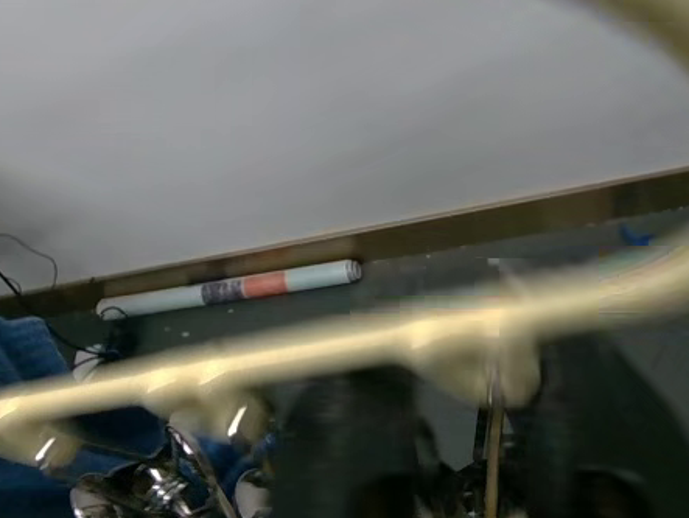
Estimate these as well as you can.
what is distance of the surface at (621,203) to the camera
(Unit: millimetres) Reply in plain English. The surface at (621,203) has a depth from the camera of 990 mm.
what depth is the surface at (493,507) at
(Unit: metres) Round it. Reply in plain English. The surface at (493,507) is at a depth of 0.08 m.
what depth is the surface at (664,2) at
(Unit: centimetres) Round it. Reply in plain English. The distance from the camera to the surface at (664,2) is 6 cm.
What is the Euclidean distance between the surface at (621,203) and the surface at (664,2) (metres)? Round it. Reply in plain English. The distance from the surface at (621,203) to the surface at (664,2) is 1.02 m.
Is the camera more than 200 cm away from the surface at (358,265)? no
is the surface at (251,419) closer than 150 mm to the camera yes
